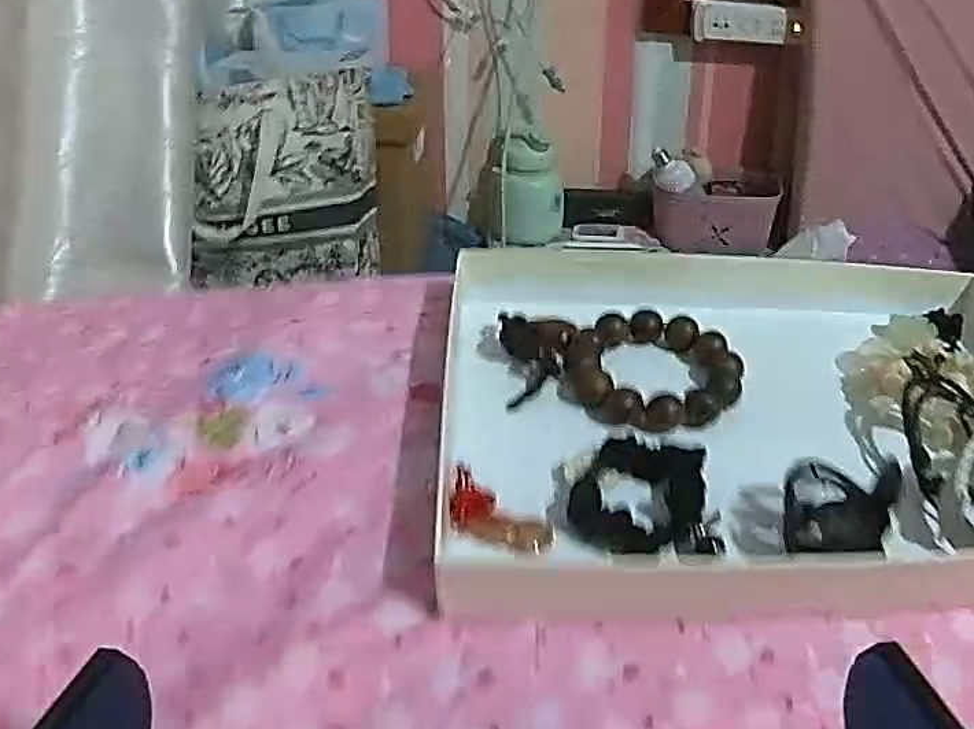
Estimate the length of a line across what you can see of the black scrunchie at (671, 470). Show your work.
Physical size ~ 5.9 cm
Opposite edges: (568, 495), (705, 495)
Apparent size = 705 - 568 = 137 px
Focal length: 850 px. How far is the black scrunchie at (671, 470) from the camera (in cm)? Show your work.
Distance = focal length * physical size / apparent size = 850 * 5.9 / 137 = 36.6 cm
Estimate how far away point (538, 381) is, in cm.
42.1
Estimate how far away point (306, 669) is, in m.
0.291
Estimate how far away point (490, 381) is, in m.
0.434
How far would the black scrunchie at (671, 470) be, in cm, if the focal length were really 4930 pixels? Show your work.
Distance = focal length * physical size / apparent size = 4930 * 5.9 / 137 = 212.3 cm
